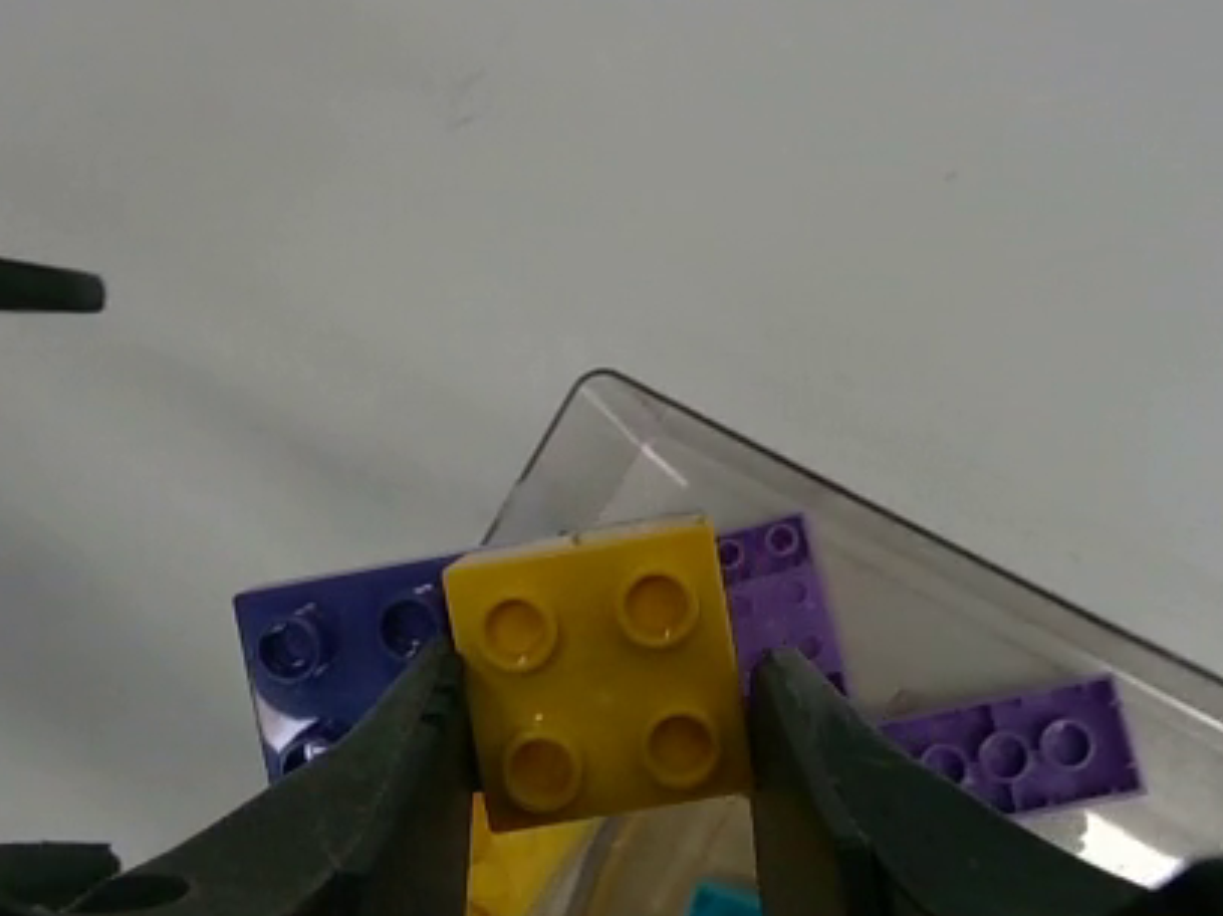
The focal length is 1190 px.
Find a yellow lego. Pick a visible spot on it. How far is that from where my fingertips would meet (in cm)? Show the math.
Where the fingertips would meet: at (616, 673), depth: about 14.9 cm
Yellow lego: at (594, 637), depth: about 13.3 cm
Ahead = object depth - fingertip depth = 13.3 - 14.9 = -1.6 cm
Right of the fingertips: about -0.2 cm
Down from the fingertips: about -0.7 cm
Straight-line distance = sqrt(ahead^2 + right^2 + down^2) = sqrt((-1.6)^2 + (-0.2)^2 + (-0.7)^2) = 1.8 cm
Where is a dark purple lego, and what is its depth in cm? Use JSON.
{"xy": [1049, 748], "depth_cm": 30.9}
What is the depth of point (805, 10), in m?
0.403
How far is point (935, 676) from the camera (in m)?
0.342
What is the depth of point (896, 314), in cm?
37.0
